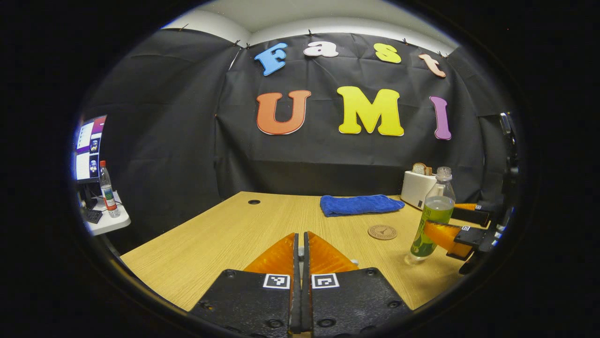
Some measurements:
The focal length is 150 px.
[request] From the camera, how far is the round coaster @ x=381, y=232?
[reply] 34.1 centimeters
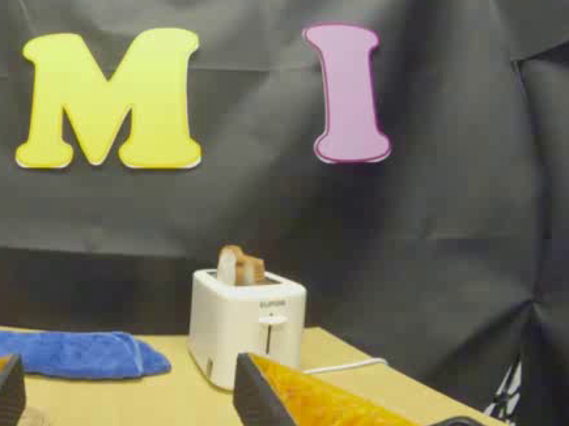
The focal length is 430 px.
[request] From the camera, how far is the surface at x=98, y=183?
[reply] 69.8 centimeters
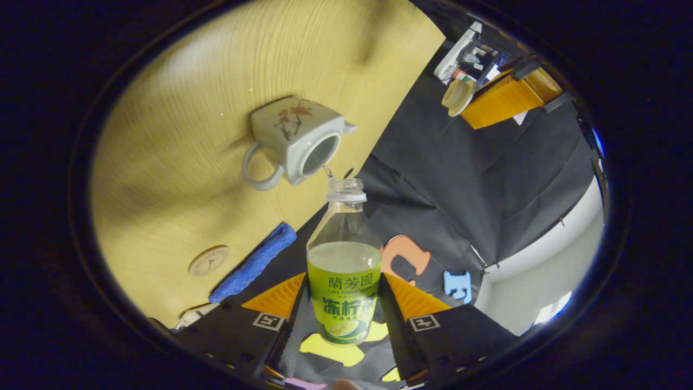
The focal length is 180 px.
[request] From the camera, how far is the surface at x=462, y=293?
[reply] 87.0 centimeters
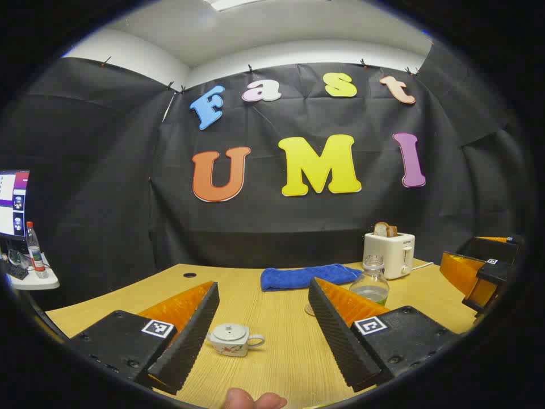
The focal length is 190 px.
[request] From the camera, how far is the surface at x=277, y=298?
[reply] 44.1 centimeters
